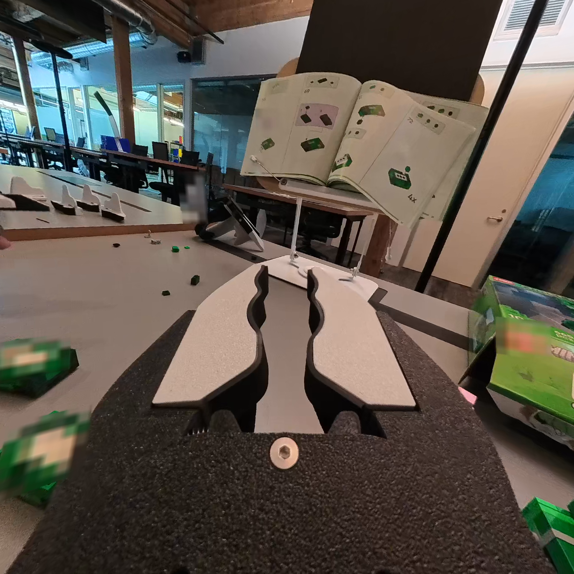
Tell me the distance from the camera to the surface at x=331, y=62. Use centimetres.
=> The camera sees the surface at x=331, y=62 at a depth of 41.1 centimeters.
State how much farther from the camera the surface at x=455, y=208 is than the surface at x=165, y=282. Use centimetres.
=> Relative to the surface at x=165, y=282, the surface at x=455, y=208 is further back by 90.0 centimeters.
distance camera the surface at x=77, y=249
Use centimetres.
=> The surface at x=77, y=249 is at a depth of 41.2 centimeters.
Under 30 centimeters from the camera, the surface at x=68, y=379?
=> Yes
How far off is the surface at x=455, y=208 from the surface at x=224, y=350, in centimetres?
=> Measured point to point, the surface at x=224, y=350 and the surface at x=455, y=208 are 154.8 centimeters apart.
